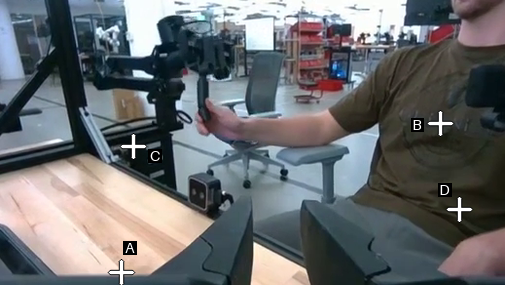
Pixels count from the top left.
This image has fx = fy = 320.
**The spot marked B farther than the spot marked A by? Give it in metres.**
About 0.231 meters

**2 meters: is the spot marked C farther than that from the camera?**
No

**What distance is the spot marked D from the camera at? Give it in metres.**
About 0.555 meters

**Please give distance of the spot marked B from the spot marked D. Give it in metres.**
About 0.156 meters

